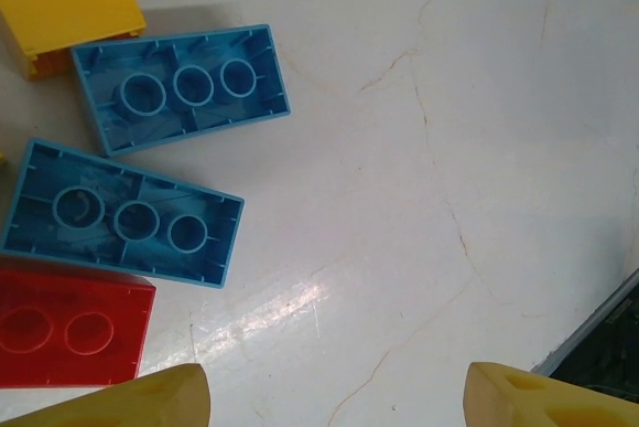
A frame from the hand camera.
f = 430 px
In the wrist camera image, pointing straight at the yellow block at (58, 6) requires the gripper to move up.
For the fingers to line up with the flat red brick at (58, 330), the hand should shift 3.1 in to the left.
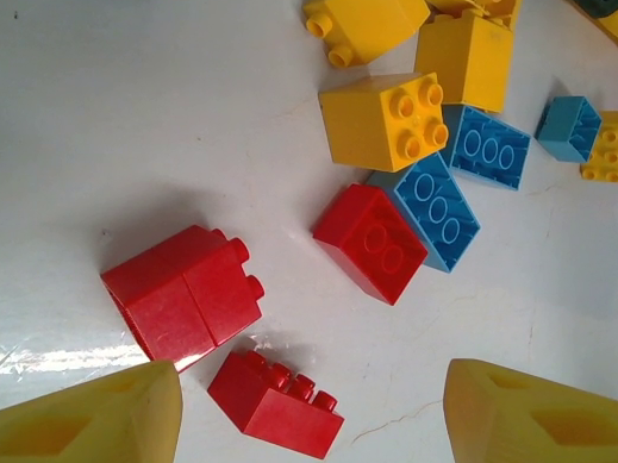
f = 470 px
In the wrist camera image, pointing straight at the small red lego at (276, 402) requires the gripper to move down.
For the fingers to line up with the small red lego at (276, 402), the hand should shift 0.5 in to the left.
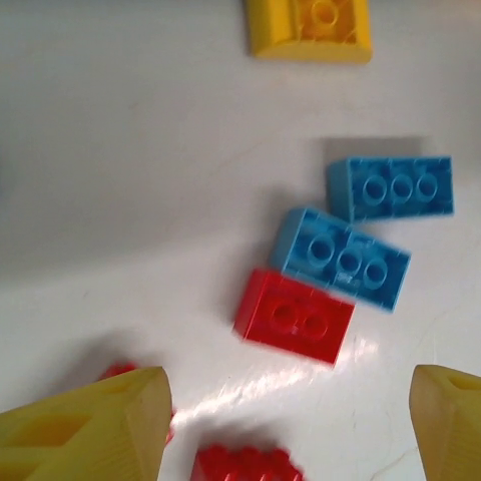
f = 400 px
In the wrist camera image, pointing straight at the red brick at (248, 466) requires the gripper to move down.
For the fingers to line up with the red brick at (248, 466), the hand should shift 0.7 in to the left.
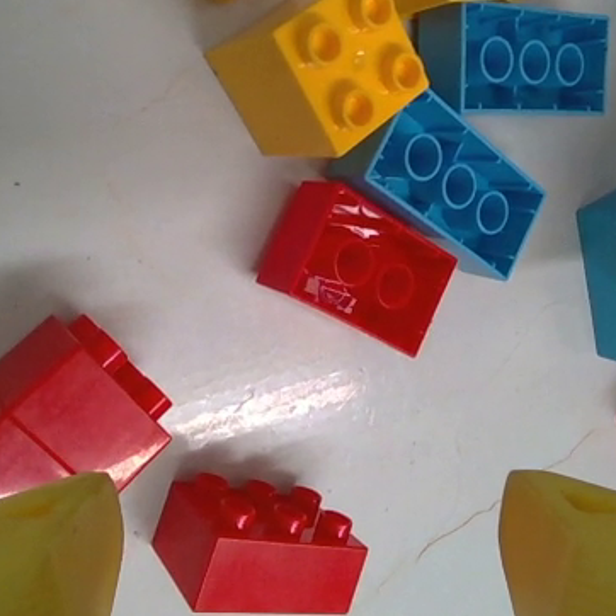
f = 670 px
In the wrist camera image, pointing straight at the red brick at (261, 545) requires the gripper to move down.
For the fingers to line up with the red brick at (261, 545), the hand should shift 0.4 in to the left.
